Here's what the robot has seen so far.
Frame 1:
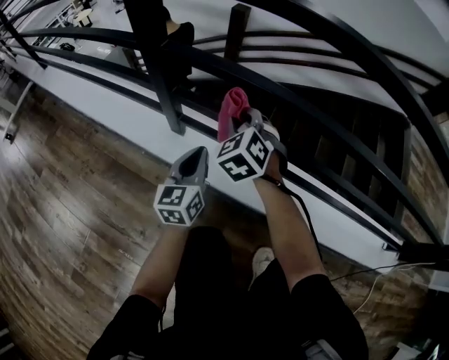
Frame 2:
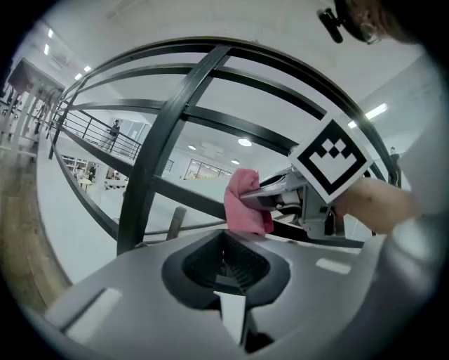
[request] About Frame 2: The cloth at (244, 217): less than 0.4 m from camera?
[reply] Yes.
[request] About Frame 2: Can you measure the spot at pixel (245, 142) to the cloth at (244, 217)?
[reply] 3.50 m.
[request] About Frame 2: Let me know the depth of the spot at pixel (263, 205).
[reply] 0.17 m.
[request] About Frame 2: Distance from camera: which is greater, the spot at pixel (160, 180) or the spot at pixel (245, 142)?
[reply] The spot at pixel (245, 142).
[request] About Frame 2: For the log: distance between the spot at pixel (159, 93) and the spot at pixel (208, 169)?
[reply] 5.11 m.
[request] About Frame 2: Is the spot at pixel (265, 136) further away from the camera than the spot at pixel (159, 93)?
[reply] No.
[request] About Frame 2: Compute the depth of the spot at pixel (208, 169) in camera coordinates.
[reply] 7.19 m.
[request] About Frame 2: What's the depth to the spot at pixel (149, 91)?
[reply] 2.68 m.
